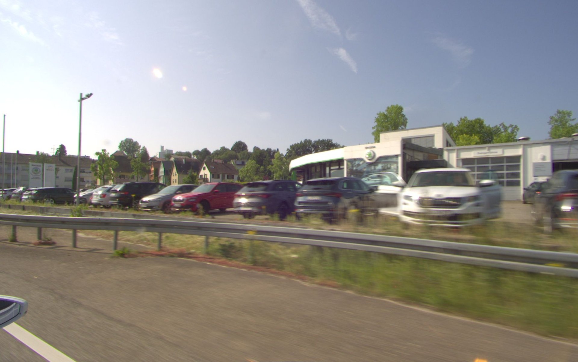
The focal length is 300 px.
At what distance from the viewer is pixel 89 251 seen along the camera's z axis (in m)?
7.49

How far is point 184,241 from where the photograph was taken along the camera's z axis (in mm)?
8577

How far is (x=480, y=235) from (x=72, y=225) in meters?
9.12

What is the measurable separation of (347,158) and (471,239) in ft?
68.4

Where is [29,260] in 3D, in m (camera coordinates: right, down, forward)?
(-5.55, 1.50, 6.30)

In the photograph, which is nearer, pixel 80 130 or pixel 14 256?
pixel 14 256

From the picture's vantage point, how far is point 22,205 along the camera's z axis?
21.0m

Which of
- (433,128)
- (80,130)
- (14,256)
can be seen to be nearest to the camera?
(14,256)

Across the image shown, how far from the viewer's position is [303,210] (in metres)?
9.06

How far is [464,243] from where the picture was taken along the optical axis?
5233 mm

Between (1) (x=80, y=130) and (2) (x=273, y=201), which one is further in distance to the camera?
(1) (x=80, y=130)

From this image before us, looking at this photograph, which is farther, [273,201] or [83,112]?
[83,112]

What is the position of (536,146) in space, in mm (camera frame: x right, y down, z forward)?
(18598, -2921, 22274)

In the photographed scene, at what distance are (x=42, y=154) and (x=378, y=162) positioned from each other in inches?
3370

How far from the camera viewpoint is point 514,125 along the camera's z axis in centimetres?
6399

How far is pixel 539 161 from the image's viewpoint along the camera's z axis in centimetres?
2214

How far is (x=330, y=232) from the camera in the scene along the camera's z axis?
574 centimetres

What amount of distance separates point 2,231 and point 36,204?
427 inches

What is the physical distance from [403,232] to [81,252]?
7614 mm

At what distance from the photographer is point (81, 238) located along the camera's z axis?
9787 millimetres

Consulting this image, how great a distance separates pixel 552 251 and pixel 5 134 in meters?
38.8

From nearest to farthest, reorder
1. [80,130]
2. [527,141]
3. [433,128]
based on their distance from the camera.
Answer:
[80,130]
[527,141]
[433,128]

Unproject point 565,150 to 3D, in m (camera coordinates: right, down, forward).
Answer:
(19.97, -2.50, 21.39)
